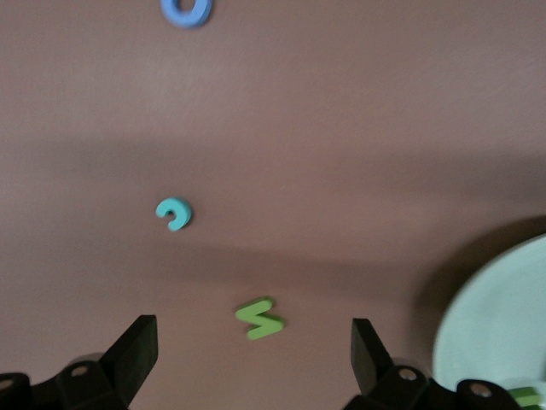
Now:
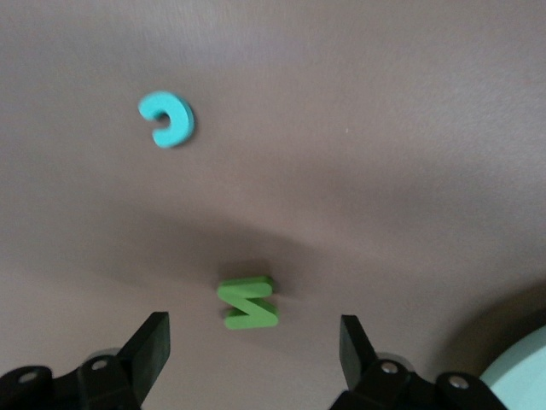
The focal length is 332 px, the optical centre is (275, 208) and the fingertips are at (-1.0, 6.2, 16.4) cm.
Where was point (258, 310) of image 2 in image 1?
[266, 321]
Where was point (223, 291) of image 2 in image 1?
[239, 314]
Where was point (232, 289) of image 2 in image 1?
[244, 311]
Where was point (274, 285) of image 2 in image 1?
[273, 301]
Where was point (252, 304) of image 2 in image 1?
[261, 318]
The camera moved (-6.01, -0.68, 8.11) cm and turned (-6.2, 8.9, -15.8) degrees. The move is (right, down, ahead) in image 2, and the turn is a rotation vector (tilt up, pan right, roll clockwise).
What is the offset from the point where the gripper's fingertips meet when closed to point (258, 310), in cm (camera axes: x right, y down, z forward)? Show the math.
In image 1: (266, 321)
Lens distortion: small
With the camera's turn undone = (266, 321) rotated by (6.2, -8.9, 15.8) degrees = (190, 271)
Shift in x = 190 − 258 = -68 px
Pixels from centre = 190 − 275 = -85 px
Depth = (focal length × move right − pixels from centre × move ahead) / shift = (332 × (-6.01) − (-85) × 8.11) / (-68) = (-1995.32 − (-689.35)) / (-68) = -1305.97 / (-68) = 19.2 cm
Right of the camera = (x − centre x) × depth / focal length = (258 − 275) × 19.2 / 332 = -1.0 cm
Down from the camera = (y − centre y) × depth / focal length = (310 − 208) × 19.2 / 332 = 5.9 cm
From the fingertips = (right, down, depth) − fingertips = (-1.0, 5.9, 19.2) − (-1.0, 6.2, 16.4) = (0.0, -0.3, 2.8) cm
Between the fingers? no
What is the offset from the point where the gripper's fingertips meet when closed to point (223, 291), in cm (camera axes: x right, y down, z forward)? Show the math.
In image 1: (239, 314)
Lens distortion: small
With the camera's turn undone = (239, 314) rotated by (6.2, -8.9, 15.8) degrees = (165, 258)
Shift in x = 165 − 223 = -58 px
Pixels from centre = 165 − 275 = -110 px
Depth = (focal length × move right − pixels from centre × move ahead) / shift = (332 × (-6.01) − (-110) × 8.11) / (-58) = (-1995.32 − (-892.1)) / (-58) = -1103.22 / (-58) = 19.0 cm
Right of the camera = (x − centre x) × depth / focal length = (223 − 275) × 19.0 / 332 = -3.0 cm
Down from the camera = (y − centre y) × depth / focal length = (291 − 208) × 19.0 / 332 = 4.8 cm
From the fingertips = (right, down, depth) − fingertips = (-3.0, 4.8, 19.0) − (-1.0, 6.2, 16.4) = (-2.0, -1.4, 2.6) cm
Between the fingers? no
